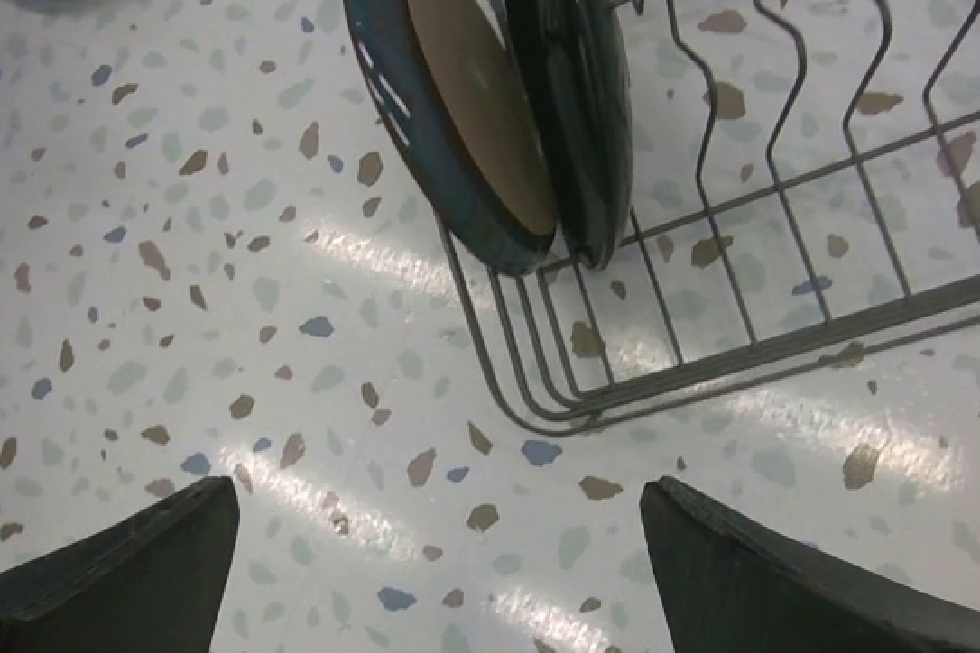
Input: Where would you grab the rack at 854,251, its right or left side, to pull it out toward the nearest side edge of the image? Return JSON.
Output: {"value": "right"}
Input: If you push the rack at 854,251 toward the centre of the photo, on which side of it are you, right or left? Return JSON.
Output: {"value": "right"}
